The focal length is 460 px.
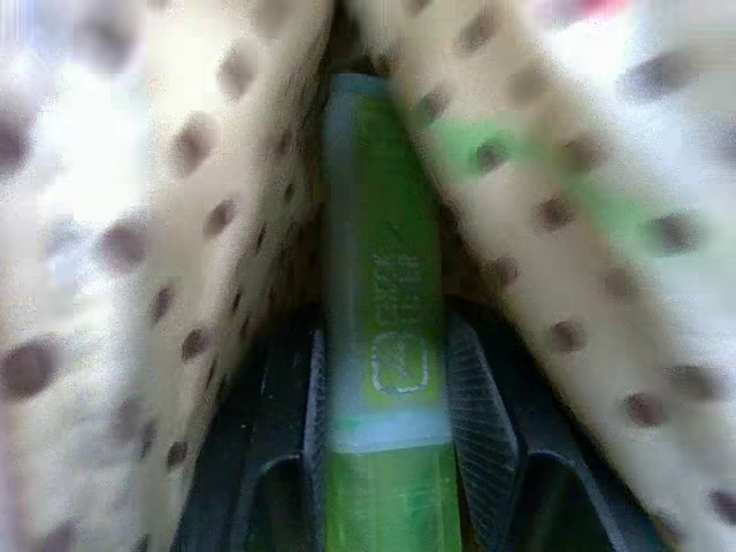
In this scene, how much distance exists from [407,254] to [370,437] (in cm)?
3.3

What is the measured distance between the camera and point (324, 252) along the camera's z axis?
83 mm

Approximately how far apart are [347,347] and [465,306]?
0.075ft

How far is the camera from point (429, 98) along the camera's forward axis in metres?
0.061

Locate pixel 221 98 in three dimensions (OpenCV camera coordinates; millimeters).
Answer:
(-16, -21, 52)

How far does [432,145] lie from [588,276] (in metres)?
0.027

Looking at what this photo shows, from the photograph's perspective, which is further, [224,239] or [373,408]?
[373,408]

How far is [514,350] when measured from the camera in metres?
0.072

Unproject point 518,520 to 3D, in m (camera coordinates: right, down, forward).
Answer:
(0.021, 0.034, 0.062)

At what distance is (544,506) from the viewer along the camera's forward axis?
0.060 meters

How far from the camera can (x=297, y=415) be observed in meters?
0.061

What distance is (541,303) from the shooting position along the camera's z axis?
0.199ft

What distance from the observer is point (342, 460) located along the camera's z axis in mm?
78

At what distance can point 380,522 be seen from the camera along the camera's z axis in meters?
0.078

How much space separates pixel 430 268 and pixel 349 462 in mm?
38

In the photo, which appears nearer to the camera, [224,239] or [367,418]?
[224,239]

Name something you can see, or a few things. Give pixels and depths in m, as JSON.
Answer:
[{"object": "light green marker", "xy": [384, 346], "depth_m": 0.082}]
